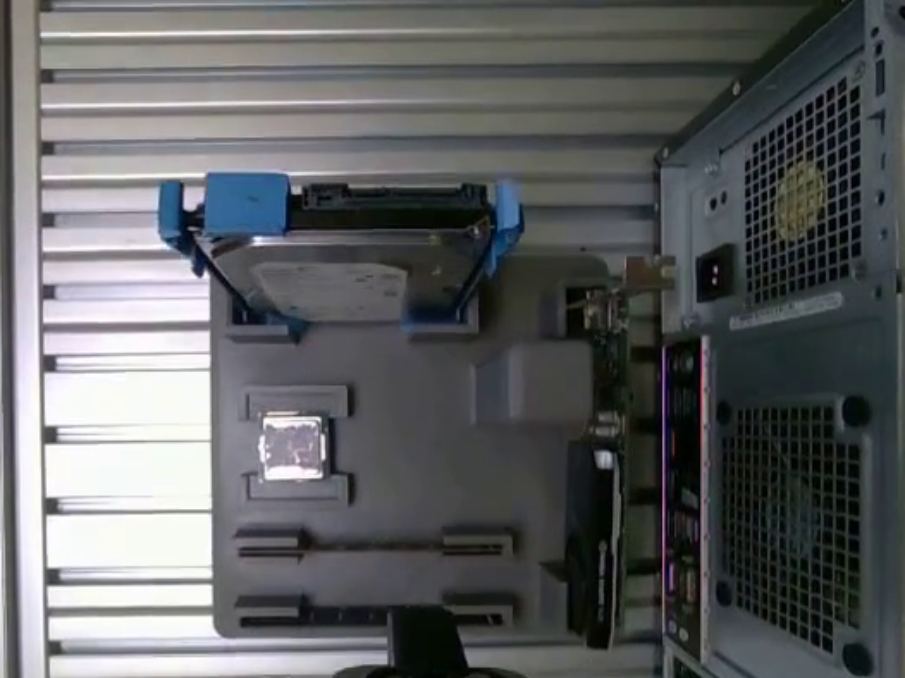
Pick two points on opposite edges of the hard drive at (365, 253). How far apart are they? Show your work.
Physical span ≈ 11.4 cm
Opposite edges: (170, 245), (497, 260)
Span in the image = √((497 - 170)² + (260 - 245)²) = 327 px
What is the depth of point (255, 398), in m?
0.356
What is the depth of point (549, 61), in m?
0.375
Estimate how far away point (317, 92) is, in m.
0.374
